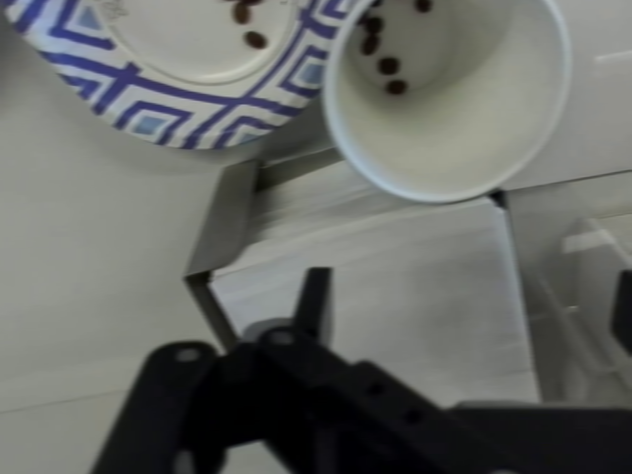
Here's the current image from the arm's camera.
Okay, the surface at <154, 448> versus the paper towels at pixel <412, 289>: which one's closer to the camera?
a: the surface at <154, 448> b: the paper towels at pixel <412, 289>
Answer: a
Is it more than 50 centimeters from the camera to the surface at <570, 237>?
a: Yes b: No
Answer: b
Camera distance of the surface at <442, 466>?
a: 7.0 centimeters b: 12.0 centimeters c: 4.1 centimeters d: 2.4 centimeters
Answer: a
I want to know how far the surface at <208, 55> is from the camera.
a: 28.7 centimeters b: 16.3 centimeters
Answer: a
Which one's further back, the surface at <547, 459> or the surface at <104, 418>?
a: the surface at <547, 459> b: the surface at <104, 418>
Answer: b
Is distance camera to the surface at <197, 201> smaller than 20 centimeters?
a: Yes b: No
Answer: b
